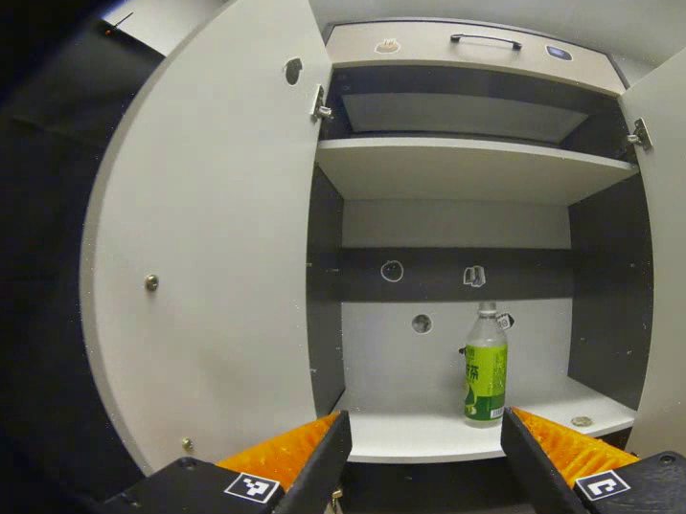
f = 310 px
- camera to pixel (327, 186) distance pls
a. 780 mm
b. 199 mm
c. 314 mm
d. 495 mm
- d. 495 mm
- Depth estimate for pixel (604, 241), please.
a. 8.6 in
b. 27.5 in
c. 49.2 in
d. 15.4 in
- d. 15.4 in
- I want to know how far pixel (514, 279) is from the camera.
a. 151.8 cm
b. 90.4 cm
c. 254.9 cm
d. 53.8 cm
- d. 53.8 cm
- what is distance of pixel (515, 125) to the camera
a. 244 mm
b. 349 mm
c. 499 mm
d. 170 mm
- c. 499 mm
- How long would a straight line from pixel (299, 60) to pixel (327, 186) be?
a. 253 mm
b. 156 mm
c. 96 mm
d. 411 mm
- a. 253 mm
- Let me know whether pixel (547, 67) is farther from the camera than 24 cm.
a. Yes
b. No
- a. Yes
